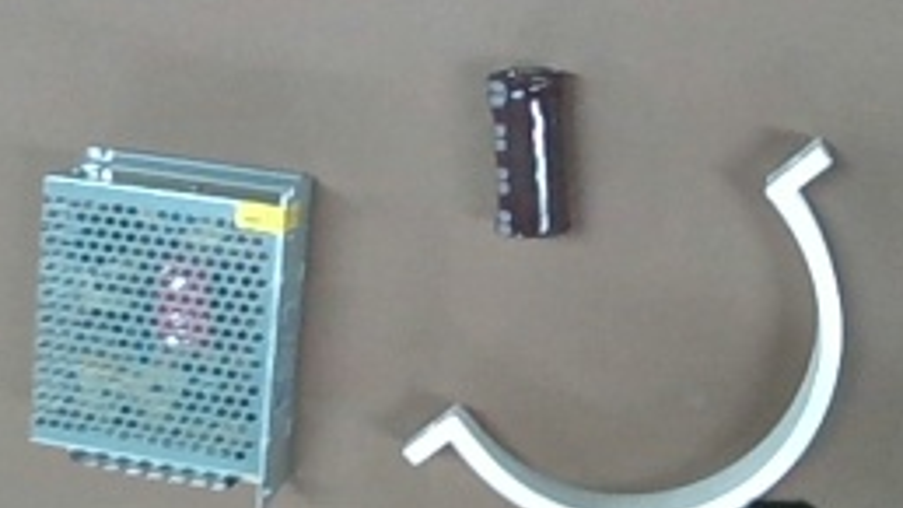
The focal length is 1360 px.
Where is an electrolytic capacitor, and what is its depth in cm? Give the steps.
Position in the image: (526, 155)
Endpoints: (528, 68), (528, 236)
Apparent size = 236 − 68 = 168 px
Actual size ≈ 6.3 cm
Distance from the camera = focal length × actual size / apparent size = 1360 × 6.3 / 168 = 51.0 cm
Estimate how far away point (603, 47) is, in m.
0.522
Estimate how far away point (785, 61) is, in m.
0.510
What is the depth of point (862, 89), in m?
0.505
